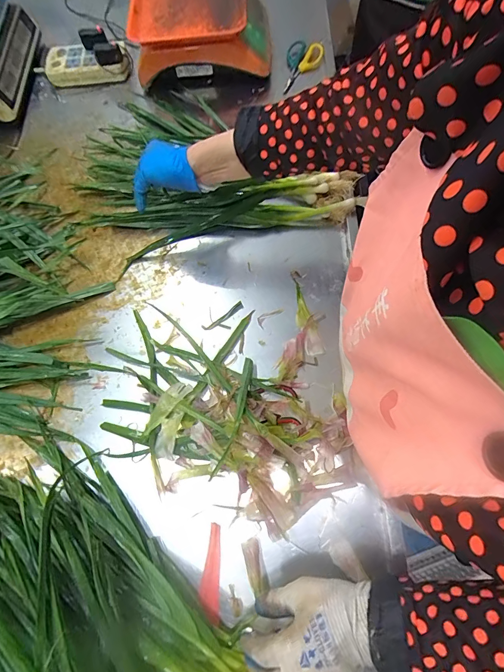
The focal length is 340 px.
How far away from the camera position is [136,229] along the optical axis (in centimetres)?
66.5

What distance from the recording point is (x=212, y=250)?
2.124 feet

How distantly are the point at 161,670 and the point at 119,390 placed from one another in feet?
1.17

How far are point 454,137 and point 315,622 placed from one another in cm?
40.5

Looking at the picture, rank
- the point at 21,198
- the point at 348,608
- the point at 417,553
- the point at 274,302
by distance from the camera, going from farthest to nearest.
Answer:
the point at 21,198
the point at 274,302
the point at 417,553
the point at 348,608

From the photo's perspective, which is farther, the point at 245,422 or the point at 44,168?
the point at 44,168

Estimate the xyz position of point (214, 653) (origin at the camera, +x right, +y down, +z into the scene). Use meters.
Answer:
(-0.043, 0.358, 0.380)

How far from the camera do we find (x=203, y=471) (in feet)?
1.66

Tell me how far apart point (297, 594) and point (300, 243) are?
53.4 centimetres

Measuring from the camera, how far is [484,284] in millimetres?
160

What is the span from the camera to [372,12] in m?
1.00

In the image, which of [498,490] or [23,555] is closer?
[498,490]

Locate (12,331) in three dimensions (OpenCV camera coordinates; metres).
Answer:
(-0.426, -0.008, 0.609)

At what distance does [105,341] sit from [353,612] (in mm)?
508

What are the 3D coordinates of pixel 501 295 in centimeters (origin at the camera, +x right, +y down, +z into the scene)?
(11.2, -1.8, 15.5)

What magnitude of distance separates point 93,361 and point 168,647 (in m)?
0.40

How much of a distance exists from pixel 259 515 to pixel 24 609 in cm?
28.1

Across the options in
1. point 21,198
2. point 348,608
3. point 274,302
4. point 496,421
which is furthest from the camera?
point 21,198

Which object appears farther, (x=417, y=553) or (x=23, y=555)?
(x=417, y=553)

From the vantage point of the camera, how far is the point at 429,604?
30.1 cm

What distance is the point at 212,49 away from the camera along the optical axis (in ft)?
2.29

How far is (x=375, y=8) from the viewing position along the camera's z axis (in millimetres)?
999

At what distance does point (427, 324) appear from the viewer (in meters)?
0.19
